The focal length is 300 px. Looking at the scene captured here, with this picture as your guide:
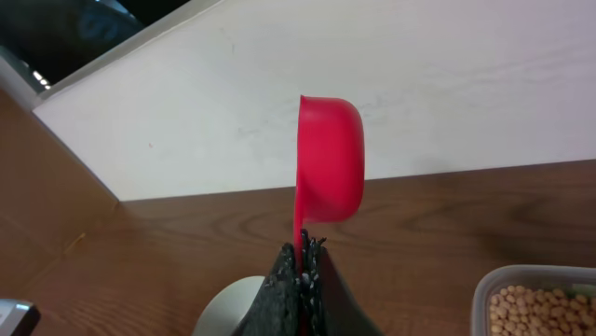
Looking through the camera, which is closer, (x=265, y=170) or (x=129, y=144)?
(x=265, y=170)

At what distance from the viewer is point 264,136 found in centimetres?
57.2

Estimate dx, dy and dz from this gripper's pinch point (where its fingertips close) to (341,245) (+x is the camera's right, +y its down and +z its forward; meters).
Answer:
(0.070, 0.084, 0.362)

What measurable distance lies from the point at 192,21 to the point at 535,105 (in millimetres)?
501

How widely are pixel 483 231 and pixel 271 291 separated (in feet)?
1.283

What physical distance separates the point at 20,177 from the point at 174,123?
0.513 metres

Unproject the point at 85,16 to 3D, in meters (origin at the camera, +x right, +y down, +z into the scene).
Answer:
(-0.487, -0.347, 0.695)

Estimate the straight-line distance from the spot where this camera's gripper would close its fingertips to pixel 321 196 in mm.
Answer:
27

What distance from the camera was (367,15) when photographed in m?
0.383

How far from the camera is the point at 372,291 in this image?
14.77 inches

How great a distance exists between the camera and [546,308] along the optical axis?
23.8 centimetres

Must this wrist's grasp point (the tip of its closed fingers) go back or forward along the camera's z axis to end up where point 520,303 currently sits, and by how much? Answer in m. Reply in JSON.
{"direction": "forward", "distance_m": 0.151}

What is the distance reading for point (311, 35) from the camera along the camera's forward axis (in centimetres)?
42.2

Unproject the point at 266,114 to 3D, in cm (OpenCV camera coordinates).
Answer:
(-5.0, -9.2, 53.7)

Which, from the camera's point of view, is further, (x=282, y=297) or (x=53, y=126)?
(x=53, y=126)

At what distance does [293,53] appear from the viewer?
17.70 inches

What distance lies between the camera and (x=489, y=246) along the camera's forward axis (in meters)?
0.358

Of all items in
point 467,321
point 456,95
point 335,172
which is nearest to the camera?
point 335,172

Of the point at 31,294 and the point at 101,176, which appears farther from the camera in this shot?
the point at 101,176

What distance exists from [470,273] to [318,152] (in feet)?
1.105

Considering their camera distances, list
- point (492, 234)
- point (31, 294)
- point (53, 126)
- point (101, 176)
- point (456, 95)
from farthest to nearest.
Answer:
point (101, 176) → point (53, 126) → point (31, 294) → point (456, 95) → point (492, 234)

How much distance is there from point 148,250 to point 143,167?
0.236 m

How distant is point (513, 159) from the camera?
432 millimetres

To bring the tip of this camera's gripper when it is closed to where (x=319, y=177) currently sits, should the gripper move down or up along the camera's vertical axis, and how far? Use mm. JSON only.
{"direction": "up", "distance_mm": 31}

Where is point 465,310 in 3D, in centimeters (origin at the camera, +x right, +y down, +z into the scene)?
(18.0, 15.2, 31.6)

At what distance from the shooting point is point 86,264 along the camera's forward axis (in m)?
0.746

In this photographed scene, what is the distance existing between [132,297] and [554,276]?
629 mm
